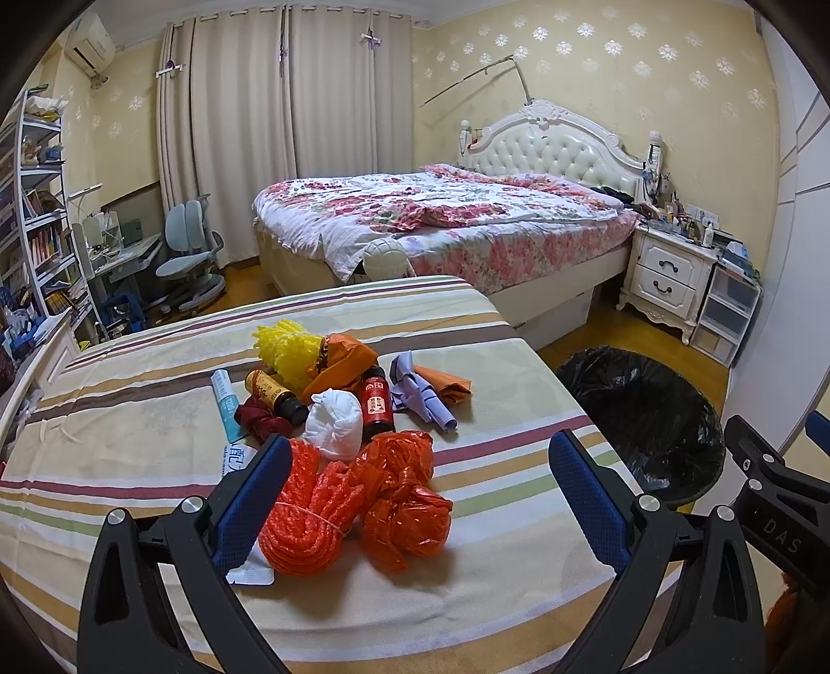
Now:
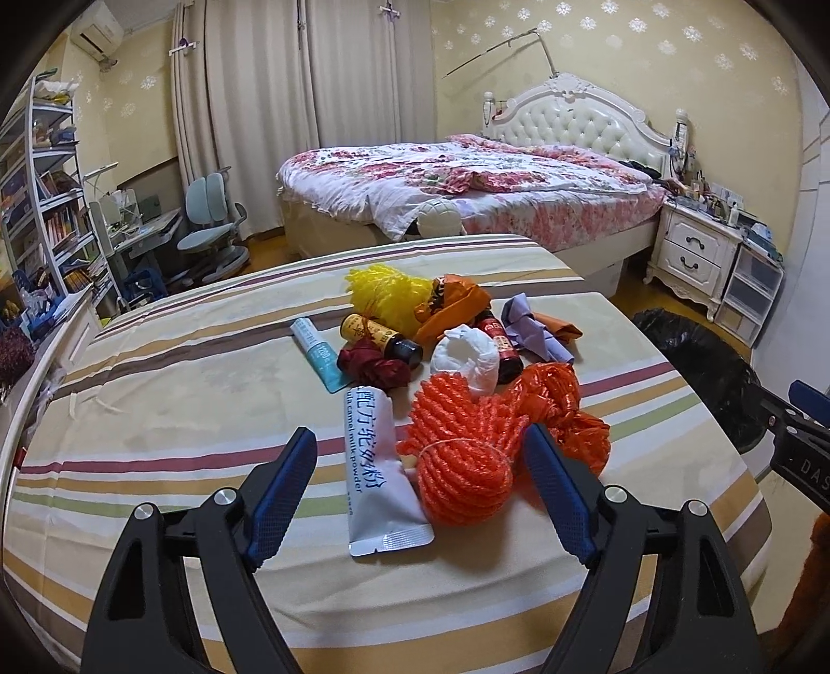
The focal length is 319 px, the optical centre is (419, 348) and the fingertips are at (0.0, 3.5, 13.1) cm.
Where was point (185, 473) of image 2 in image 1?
[120, 500]
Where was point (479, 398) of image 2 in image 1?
[328, 463]
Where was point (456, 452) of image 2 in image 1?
[275, 514]
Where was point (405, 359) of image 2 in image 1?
[288, 417]
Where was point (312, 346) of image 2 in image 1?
[222, 397]
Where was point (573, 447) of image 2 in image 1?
[401, 522]
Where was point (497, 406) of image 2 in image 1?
[331, 474]
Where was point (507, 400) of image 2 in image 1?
[349, 468]
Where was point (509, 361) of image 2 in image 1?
[379, 423]
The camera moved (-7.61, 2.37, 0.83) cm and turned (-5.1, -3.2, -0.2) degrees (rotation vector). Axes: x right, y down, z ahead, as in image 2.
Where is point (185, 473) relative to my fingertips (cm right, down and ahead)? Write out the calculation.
Match in image 1: (120, 500)
Lens distortion: too large to triangulate
Estimated depth ~ 16.2 cm
Right of the camera ~ -16.0 cm
Down from the camera ~ 8.6 cm
From the fingertips = (right, down, depth) - fingertips = (-16.0, 8.6, 16.2) - (0.0, 3.5, 13.1) = (-16.0, 5.1, 3.1) cm
Between the fingers? no
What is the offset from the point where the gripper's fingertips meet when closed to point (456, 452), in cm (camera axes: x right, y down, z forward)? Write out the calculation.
Match in image 1: (275, 514)
Lens distortion: too large to triangulate
Estimated depth ~ 12.8 cm
Right of the camera = (x - centre x) * depth / focal length = (456 - 419) * 12.8 / 319 = 1.5 cm
Down from the camera = (y - centre y) * depth / focal length = (452 - 348) * 12.8 / 319 = 4.2 cm
From the fingertips = (right, down, depth) - fingertips = (1.5, 4.2, 12.8) - (0.0, 3.5, 13.1) = (1.5, 0.7, -0.3) cm
Between the fingers? yes
